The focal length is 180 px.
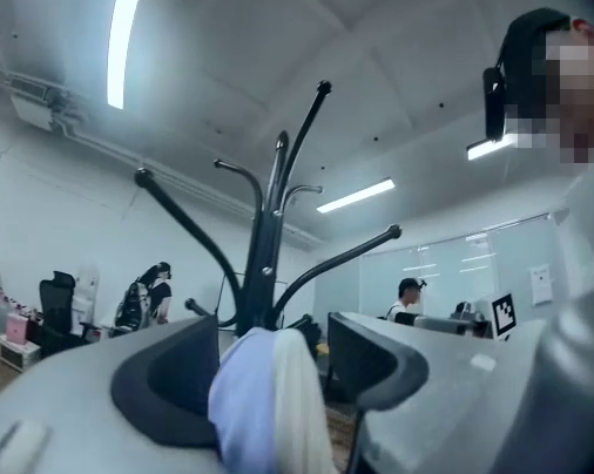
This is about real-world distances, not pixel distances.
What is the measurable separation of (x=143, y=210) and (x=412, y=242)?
426.6cm

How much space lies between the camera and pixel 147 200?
6.785 feet

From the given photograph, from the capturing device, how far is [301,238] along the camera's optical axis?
369.6 cm

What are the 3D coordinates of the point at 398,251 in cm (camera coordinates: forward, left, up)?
(291.5, -175.1, -25.8)

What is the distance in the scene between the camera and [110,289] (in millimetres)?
1511

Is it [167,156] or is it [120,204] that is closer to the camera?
[120,204]

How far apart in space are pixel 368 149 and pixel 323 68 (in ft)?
4.670

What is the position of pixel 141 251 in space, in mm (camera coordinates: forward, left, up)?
(1909, 2136, -227)

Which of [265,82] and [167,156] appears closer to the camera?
[265,82]

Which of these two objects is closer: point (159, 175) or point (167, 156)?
point (159, 175)

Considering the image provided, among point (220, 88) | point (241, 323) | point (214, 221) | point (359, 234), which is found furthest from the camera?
point (359, 234)

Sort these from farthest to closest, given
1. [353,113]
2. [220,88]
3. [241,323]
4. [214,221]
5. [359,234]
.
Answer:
[359,234]
[214,221]
[353,113]
[220,88]
[241,323]

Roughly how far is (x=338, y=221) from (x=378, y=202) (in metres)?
0.966

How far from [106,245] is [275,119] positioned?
2.973 meters

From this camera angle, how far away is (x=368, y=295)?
3.069 meters

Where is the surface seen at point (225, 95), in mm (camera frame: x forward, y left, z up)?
(1842, 891, 1896)

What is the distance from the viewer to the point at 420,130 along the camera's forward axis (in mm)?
2129

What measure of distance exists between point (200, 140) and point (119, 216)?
1795mm

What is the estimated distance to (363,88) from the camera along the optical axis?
178.0cm

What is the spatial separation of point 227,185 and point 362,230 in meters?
2.791

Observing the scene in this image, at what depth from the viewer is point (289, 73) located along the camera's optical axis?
5.444ft

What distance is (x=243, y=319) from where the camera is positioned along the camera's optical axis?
0.724ft

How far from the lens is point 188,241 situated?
2451 mm
